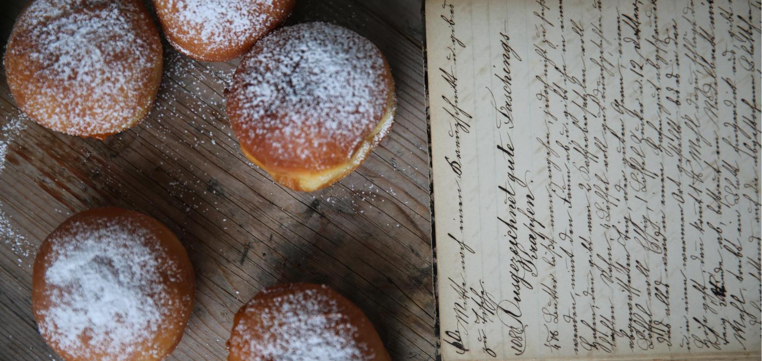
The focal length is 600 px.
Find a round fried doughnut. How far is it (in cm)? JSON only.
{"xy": [312, 103], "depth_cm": 25.5}
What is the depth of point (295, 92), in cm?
25.6
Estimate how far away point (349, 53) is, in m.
0.264
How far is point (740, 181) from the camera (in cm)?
26.2
